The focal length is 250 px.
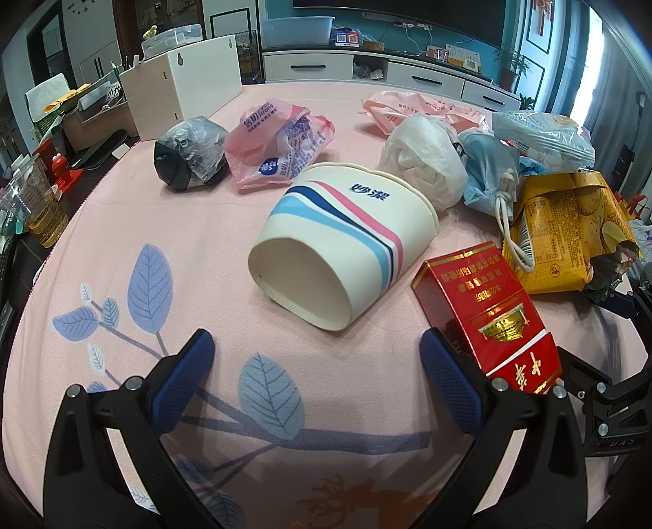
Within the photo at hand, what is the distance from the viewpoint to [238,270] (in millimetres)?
137

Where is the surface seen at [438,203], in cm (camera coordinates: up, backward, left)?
(3.7, -14.3, -7.8)

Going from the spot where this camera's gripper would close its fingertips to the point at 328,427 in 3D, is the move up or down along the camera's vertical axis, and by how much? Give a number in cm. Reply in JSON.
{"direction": "down", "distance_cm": 3.5}

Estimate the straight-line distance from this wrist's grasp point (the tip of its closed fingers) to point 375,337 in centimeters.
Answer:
3.3

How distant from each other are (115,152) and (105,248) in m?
0.234

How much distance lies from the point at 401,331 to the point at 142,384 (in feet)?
0.375

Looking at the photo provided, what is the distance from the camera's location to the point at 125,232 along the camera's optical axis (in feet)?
0.520

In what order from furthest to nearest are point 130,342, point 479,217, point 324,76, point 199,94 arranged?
point 324,76 > point 199,94 > point 479,217 > point 130,342

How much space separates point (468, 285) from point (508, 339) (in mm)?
35

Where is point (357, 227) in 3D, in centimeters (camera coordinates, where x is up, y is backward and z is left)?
(1.4, -10.2, -1.7)

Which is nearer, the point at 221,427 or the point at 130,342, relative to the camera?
the point at 221,427

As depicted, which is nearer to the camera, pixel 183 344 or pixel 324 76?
pixel 183 344

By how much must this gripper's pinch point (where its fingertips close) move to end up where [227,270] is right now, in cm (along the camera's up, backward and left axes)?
(3.0, -0.7, 5.1)

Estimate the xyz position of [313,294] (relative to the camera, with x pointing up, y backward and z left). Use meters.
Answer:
(-0.013, -0.098, 0.001)

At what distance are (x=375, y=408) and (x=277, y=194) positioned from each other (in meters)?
0.150

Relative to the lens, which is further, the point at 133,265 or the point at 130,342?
the point at 133,265

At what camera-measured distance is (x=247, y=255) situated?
0.144 meters

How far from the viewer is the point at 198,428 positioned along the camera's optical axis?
0.086m

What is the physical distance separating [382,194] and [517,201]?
10.6cm

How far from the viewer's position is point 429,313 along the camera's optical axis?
0.381 feet

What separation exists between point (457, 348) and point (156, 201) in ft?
0.773

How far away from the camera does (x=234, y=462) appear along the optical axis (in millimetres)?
78

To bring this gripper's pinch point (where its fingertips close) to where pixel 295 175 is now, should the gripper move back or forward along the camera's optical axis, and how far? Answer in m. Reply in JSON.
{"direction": "forward", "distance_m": 0.047}

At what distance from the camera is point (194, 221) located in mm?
161

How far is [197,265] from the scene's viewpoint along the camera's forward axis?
0.139m

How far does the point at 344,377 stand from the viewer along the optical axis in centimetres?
10.3

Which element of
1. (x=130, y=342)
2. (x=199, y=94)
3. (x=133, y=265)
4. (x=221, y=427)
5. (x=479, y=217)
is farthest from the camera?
(x=199, y=94)
